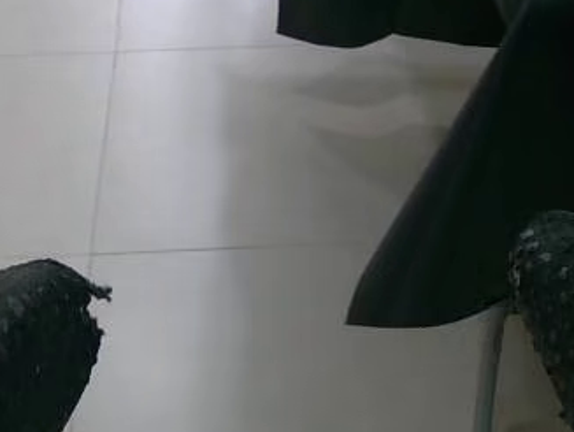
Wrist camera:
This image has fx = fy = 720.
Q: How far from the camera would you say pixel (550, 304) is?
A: ~0.092m
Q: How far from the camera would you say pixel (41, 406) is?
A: ~0.081m
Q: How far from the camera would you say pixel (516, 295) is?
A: ~0.103m
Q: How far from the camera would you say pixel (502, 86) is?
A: ~0.278m
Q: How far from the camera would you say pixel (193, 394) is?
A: ~0.899m
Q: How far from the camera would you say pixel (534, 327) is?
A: ~0.098m
